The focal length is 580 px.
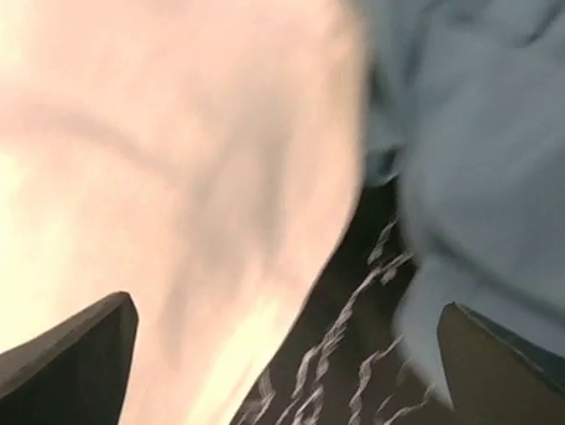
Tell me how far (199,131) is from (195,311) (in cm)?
7.7

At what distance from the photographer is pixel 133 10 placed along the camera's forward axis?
22.1 cm

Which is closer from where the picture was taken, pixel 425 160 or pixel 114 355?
pixel 114 355

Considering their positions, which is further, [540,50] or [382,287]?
[382,287]

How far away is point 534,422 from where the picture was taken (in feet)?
0.29

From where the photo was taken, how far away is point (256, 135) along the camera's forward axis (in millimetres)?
246

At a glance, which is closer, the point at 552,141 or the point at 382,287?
the point at 552,141

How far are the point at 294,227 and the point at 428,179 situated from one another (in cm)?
6.1

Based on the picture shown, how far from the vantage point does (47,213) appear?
0.22 m

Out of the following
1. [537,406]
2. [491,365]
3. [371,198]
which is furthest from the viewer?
[371,198]

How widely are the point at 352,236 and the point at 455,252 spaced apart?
0.192 ft

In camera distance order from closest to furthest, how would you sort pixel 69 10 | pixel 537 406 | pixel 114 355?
1. pixel 537 406
2. pixel 114 355
3. pixel 69 10

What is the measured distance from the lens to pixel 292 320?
0.26 m

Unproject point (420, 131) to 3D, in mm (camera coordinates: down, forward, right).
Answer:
(-34, 242, 58)

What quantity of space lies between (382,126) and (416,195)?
33mm

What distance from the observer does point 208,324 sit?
0.25 m

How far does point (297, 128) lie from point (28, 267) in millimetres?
123

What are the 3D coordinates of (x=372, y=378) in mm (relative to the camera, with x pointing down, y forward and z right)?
(86, 293, 47)

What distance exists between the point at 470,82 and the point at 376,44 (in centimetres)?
4.1

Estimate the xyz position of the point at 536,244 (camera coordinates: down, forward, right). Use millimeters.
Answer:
(11, 203, 91)

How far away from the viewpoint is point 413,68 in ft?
0.81

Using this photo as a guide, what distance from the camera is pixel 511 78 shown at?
22.2 cm

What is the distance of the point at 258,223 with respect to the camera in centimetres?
25.2
